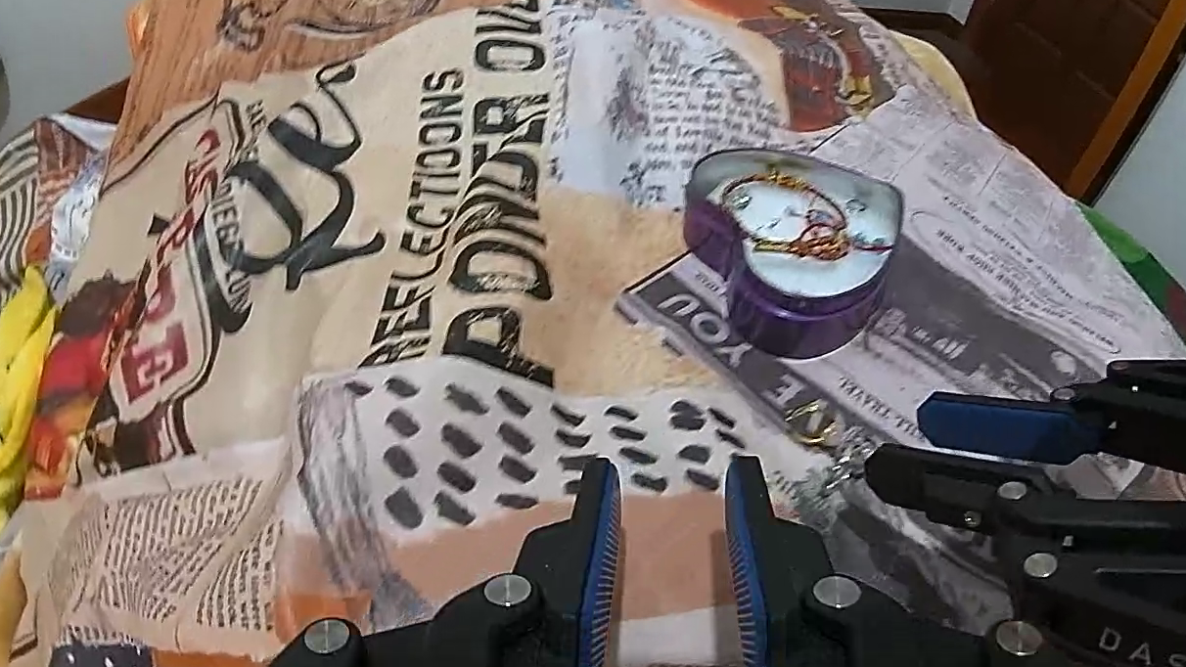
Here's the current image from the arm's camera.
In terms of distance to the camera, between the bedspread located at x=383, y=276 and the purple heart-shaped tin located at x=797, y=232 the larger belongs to the purple heart-shaped tin.
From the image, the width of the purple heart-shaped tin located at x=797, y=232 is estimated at 8.9 cm.
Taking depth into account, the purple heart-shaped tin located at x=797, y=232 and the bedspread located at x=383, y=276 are 17.2 cm apart.
